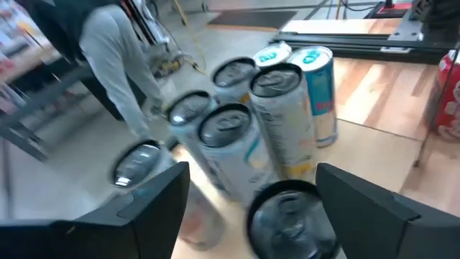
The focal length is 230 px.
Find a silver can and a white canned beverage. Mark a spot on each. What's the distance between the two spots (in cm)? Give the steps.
Silver can: at (232, 75), depth ≈ 26.6 cm
White canned beverage: at (233, 147), depth ≈ 19.4 cm
Gap across the image ≈ 7.6 cm
Depth gap = 26.6 − 19.4 = 7.2 cm
Straight-line distance = √(gap across the image² + depth gap²) = √(7.6² + 7.2²) = 10.5 cm
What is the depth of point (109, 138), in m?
2.303
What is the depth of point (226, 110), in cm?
22.2
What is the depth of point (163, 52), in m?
3.380
